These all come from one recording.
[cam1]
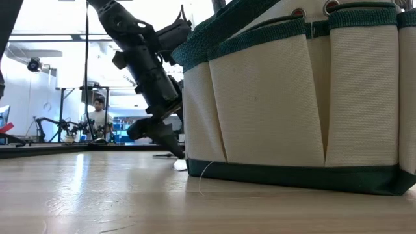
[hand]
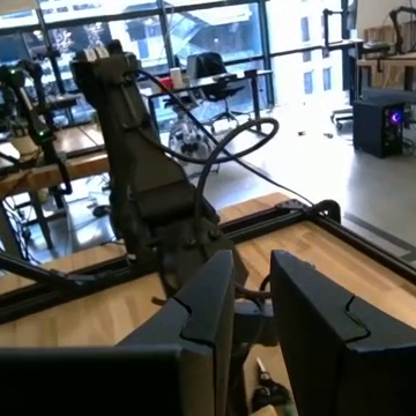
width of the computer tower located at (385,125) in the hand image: 43 cm.
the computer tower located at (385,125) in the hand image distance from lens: 337 cm.
